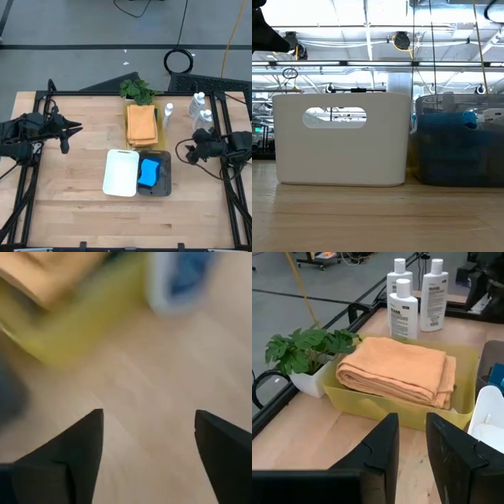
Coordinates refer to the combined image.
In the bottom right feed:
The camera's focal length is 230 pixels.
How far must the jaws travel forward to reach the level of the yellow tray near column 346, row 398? 10 inches or so.
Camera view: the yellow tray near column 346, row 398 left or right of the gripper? For the yellow tray near column 346, row 398, it's left.
